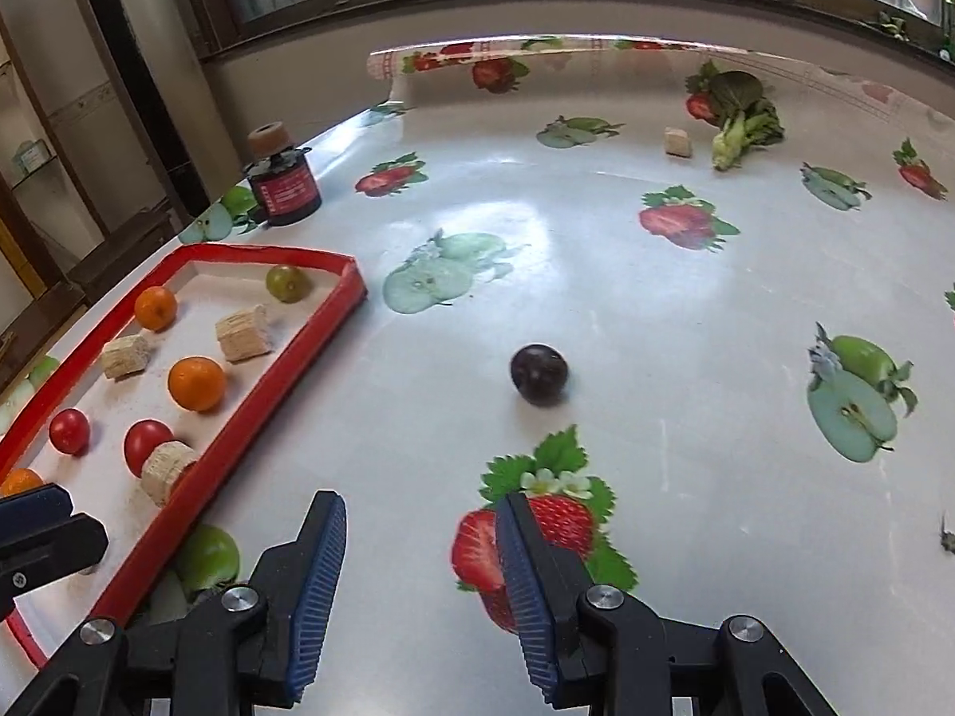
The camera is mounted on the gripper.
(1) how far the dark plum at x=538, y=375 from the red-rimmed tray at x=239, y=440
Solution: About 0.149 meters, straight-line.
(2) I want to know how far the leafy vegetable at x=743, y=122 is from the camera.
Solution: Approximately 0.343 meters.
(3) Tell me how wide the dark plum at x=538, y=375 is.
Solution: About 0.027 meters.
(4) Which is more close to camera, the red-rimmed tray at x=239, y=440 or the red label at x=285, y=182?
Solution: The red-rimmed tray is closer.
(5) How far is the leafy vegetable at x=743, y=122 to the red label at x=285, y=182?
Solution: About 0.436 meters, straight-line.
